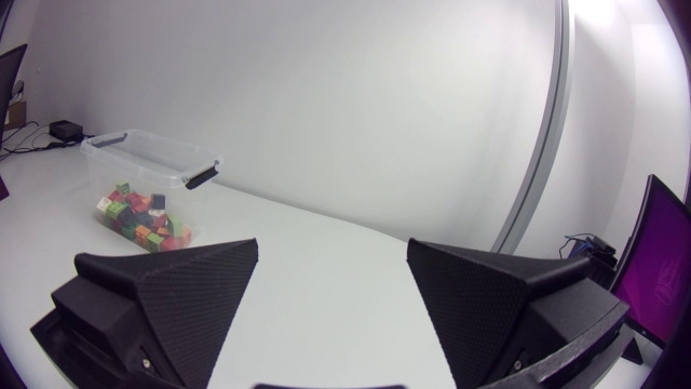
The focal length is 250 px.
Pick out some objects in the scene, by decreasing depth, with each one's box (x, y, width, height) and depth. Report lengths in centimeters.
1. colored cube: [160, 237, 20, 14]; 34.7 cm
2. colored cube: [167, 214, 17, 24]; 34.6 cm
3. colored cube: [147, 233, 17, 19]; 33.8 cm
4. colored cube: [135, 225, 16, 22]; 33.6 cm
5. colored cube: [125, 192, 18, 15]; 31.1 cm
6. colored cube: [150, 193, 15, 17]; 30.6 cm
7. clear plastic bin: [81, 130, 141, 122]; 29.6 cm

